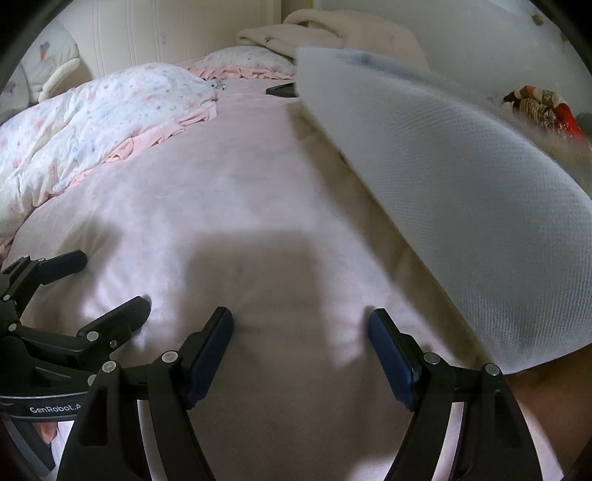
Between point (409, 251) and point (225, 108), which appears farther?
point (225, 108)

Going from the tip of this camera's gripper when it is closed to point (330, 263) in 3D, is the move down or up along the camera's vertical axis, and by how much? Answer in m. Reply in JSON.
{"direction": "up", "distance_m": 0.030}

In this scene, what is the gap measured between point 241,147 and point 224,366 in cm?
21.0

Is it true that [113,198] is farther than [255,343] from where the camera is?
Yes

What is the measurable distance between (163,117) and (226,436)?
1.269 feet

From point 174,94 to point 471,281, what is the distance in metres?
0.455

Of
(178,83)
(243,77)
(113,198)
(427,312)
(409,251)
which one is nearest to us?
(427,312)

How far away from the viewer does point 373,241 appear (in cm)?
14.1

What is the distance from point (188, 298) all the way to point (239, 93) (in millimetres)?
463

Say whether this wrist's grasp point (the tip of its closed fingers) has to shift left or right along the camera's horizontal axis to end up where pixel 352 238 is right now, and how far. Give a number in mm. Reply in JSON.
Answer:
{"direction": "right", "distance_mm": 32}

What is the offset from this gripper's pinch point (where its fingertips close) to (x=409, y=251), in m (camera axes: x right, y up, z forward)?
(0.069, 0.037, 0.007)

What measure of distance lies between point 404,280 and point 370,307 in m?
0.029

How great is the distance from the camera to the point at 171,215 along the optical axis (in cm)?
15.8

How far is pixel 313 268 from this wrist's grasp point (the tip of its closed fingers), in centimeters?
2.8

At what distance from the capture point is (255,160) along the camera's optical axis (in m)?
0.201

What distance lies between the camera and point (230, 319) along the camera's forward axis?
0.347 feet

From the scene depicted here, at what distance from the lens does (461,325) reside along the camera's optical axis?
0.104m

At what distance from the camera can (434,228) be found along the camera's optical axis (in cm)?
7.9

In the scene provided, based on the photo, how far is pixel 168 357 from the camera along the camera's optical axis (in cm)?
6.7

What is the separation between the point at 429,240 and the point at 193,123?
0.354m

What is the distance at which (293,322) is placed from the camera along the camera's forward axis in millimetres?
110

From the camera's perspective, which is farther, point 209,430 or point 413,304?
point 413,304

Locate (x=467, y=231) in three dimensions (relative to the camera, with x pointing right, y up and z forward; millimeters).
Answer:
(57, 7, 63)

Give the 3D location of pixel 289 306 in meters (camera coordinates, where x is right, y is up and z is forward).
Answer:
(-0.006, -0.028, 0.116)

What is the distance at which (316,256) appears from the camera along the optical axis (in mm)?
135

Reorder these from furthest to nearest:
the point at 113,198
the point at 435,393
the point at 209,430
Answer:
the point at 113,198
the point at 209,430
the point at 435,393

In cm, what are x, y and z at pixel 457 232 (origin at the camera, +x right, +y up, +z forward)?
(5.6, 0.7, 6.7)
